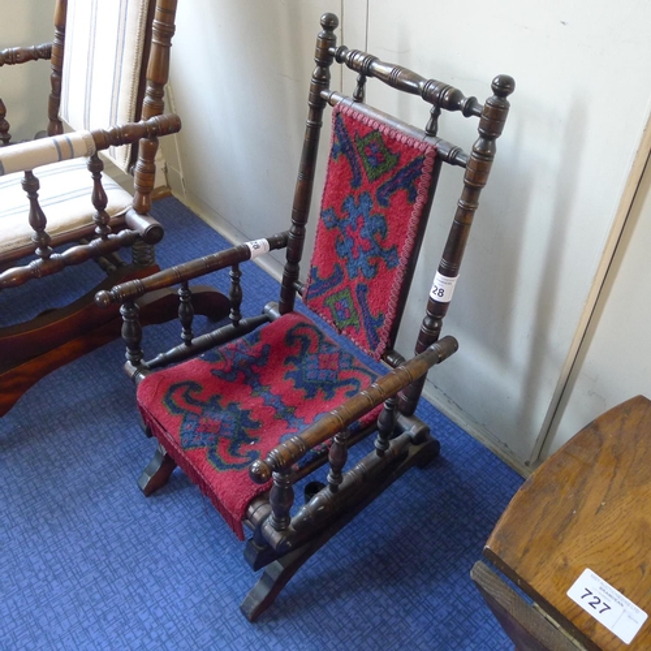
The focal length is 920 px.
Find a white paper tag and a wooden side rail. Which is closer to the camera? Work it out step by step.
White paper tag: at (607, 606), depth ~ 84.1 cm
Wooden side rail: at (339, 479), depth ~ 105.2 cm
Comparison: 84.1 < 105.2
Closer: white paper tag
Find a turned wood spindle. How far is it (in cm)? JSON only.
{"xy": [462, 218], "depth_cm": 103.0}
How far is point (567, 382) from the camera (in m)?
1.18
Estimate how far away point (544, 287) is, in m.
1.13
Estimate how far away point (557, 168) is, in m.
1.04
